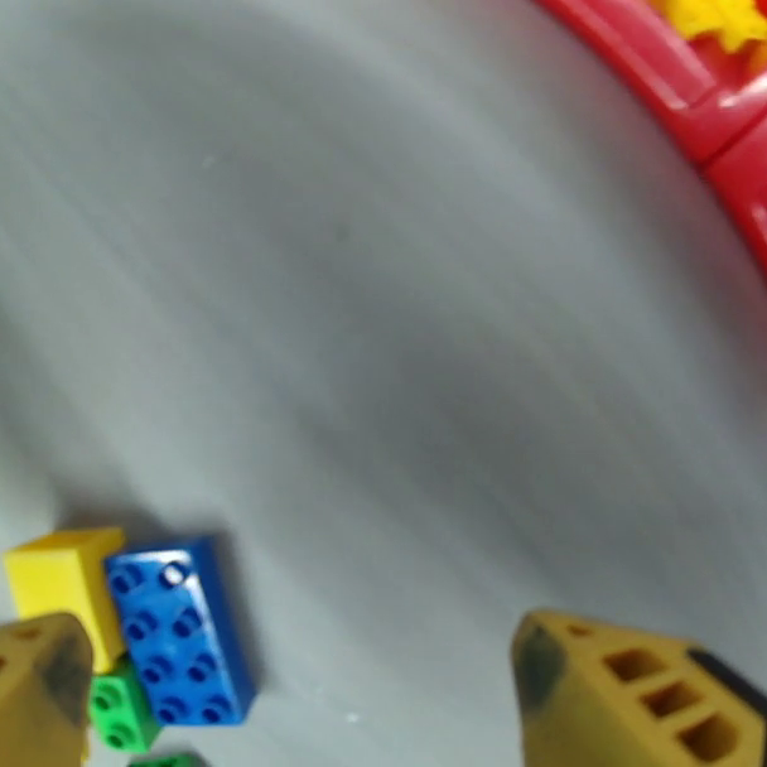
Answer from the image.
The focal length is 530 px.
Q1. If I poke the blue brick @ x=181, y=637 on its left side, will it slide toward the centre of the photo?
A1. yes

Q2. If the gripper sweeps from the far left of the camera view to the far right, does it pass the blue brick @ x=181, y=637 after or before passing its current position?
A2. before

